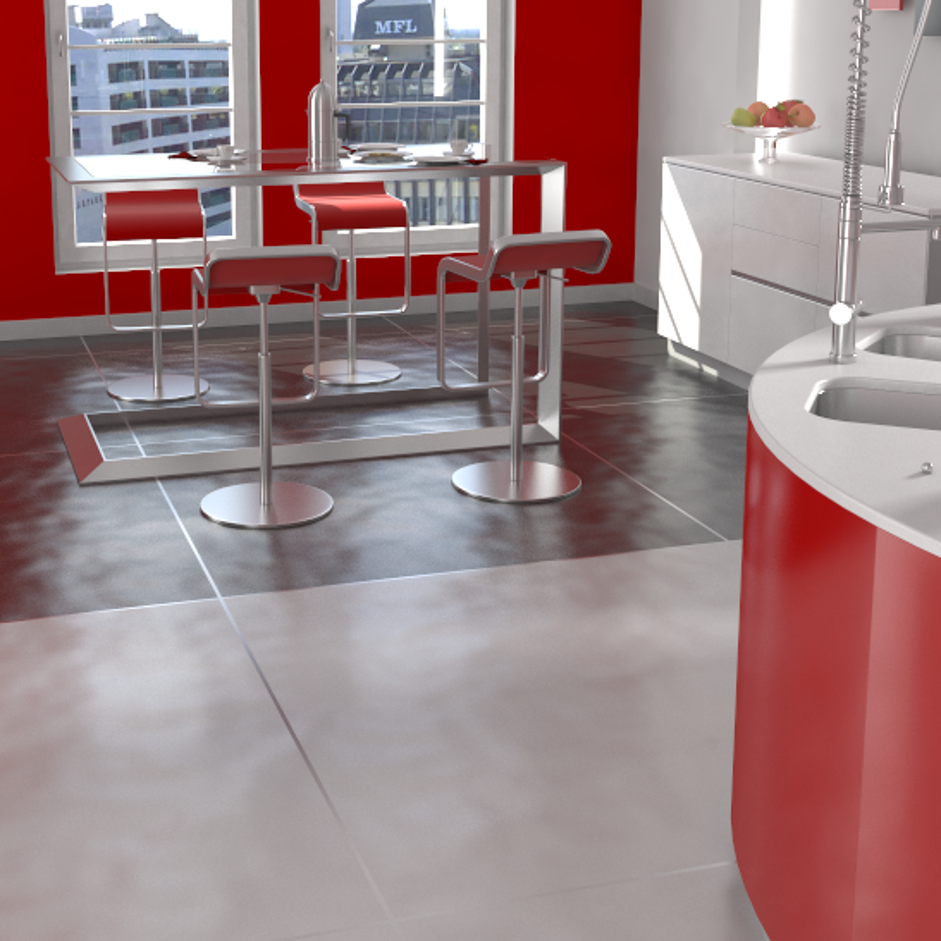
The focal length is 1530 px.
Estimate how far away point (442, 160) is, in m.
5.26
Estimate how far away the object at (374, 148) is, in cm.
574.5
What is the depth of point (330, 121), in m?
5.33
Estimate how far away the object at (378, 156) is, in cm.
545.1
